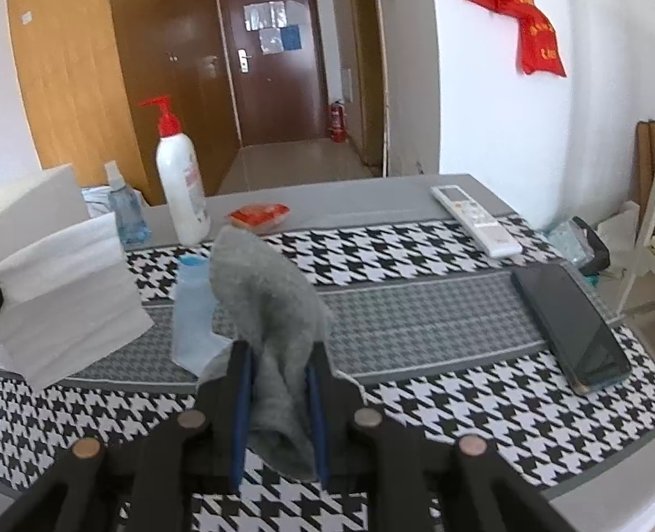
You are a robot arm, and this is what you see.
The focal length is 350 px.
From where the camera sits, does the spot at pixel <493, 29> lie nearer than the spot at pixel <16, 417>? Answer yes or no.
Answer:
No
Between the spot at pixel <16, 417> and the spot at pixel <426, 166>, what's the distance?
Answer:
Around 160 cm
Depth of the spot at pixel <530, 410> from the viewer?
Answer:
Around 21 cm
